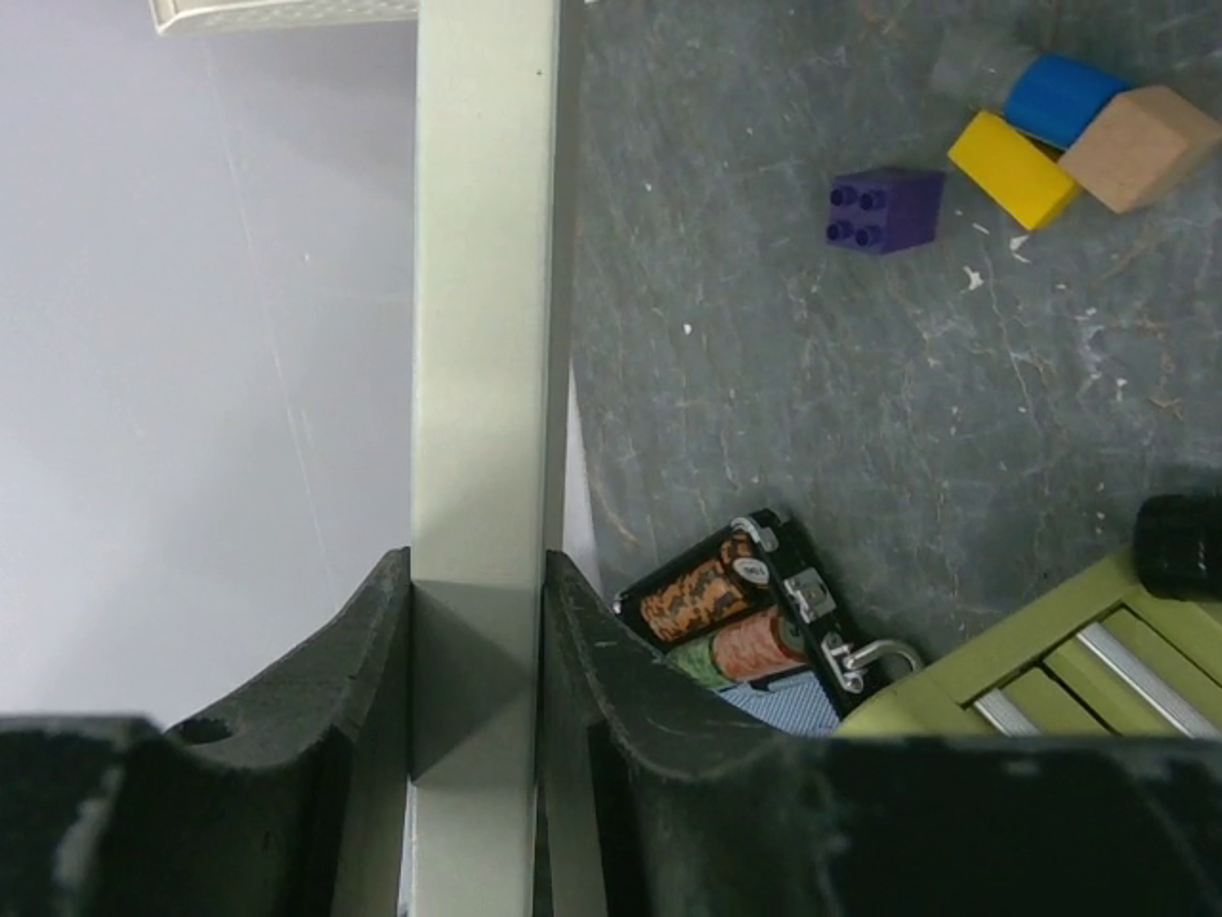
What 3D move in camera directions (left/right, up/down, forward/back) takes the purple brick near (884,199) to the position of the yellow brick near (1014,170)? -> Right by 4.0cm, then up by 0.3cm, then back by 2.8cm.
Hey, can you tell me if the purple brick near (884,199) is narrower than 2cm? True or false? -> False.
